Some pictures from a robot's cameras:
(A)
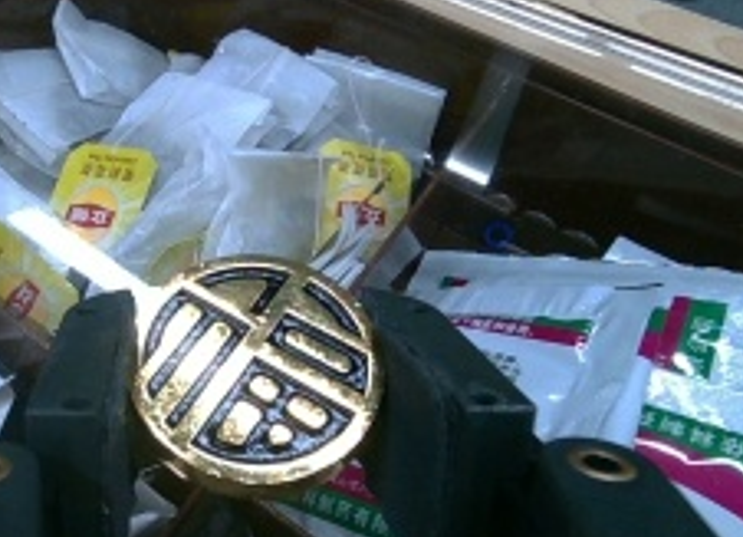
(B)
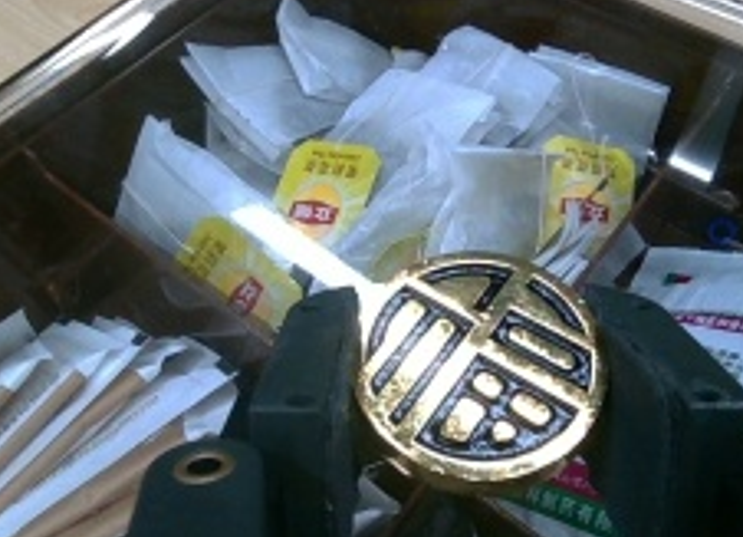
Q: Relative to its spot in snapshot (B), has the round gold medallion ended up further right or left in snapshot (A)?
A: Left
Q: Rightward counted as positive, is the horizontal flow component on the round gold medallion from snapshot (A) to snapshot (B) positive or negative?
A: Positive
